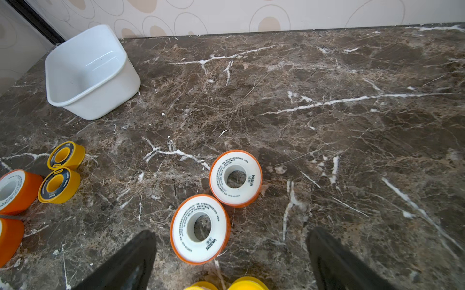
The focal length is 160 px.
Compared with the jaws, is the yellow spool at (66, 156) on the left or the right? Answer in JSON. Answer: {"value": "left"}
Hey, is the hand aimed at the white-faced spool at (235, 160) to within about 0.021 meters? Answer in JSON. Answer: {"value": false}
Along the gripper's pointing direction, would the yellow spool at (66, 156) lie beyond a 0.1 meters advance? Answer in JSON. Answer: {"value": true}
In the direction the fingers point, how far is the white-faced spool at (235, 160) ahead of the jaws? Use m. Answer in JSON. Answer: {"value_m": 0.132}
